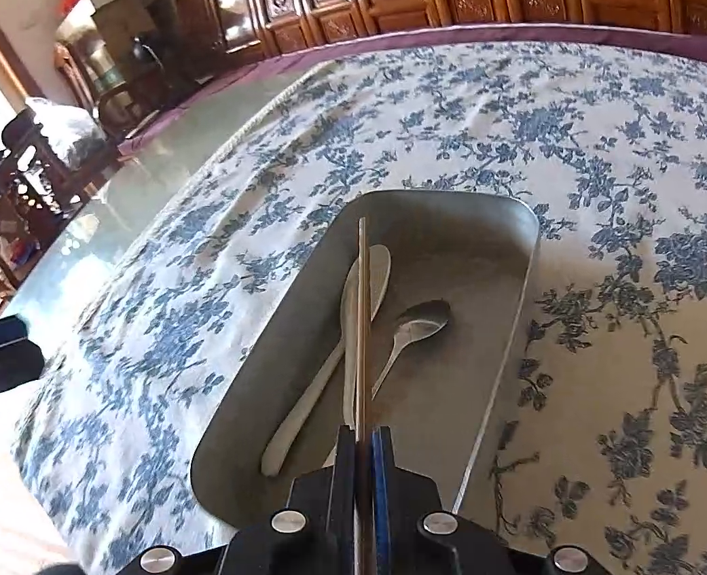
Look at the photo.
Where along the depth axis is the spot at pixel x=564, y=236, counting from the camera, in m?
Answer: 0.258 meters
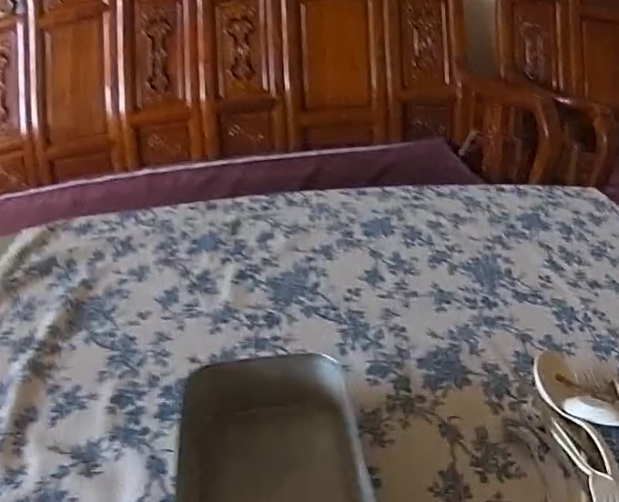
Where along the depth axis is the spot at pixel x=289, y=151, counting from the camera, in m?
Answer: 1.502 meters
